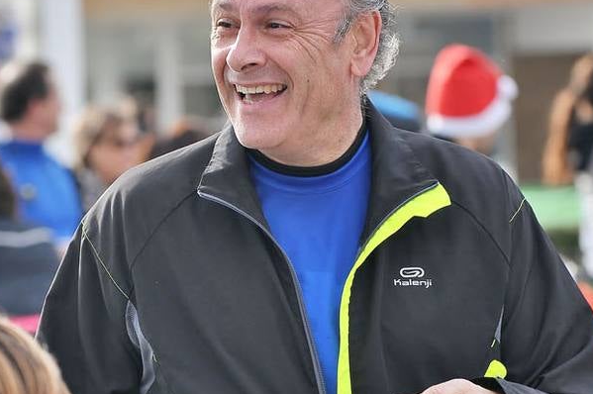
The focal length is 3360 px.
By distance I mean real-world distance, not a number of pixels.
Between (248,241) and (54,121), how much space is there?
7.92m

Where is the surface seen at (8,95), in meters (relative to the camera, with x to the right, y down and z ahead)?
(-1.09, -0.39, 12.74)

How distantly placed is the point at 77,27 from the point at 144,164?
57.1 feet

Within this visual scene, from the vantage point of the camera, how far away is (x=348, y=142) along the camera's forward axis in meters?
5.31

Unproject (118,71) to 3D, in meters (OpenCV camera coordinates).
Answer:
(-3.55, -2.49, 66.93)

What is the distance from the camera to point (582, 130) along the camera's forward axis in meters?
14.5

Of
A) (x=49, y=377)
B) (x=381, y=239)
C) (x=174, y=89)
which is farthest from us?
(x=174, y=89)

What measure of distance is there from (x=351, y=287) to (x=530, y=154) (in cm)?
6578

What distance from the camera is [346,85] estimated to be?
5264 millimetres

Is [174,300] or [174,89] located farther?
[174,89]

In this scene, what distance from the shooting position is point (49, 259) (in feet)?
37.0

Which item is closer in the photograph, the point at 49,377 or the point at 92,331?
the point at 49,377

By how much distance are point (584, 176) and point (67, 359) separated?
927 centimetres

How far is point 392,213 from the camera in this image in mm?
5011

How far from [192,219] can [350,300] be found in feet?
0.98

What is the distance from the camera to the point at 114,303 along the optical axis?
516 centimetres

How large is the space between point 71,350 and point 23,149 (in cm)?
758

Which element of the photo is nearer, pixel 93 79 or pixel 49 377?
pixel 49 377

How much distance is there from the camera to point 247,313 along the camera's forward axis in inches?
197

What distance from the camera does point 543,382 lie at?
16.9 feet

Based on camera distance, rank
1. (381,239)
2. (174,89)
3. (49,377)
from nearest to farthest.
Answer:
(49,377), (381,239), (174,89)

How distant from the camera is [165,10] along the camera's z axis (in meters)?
62.5

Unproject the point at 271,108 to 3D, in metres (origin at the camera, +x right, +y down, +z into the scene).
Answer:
(-0.04, -0.14, 5.15)
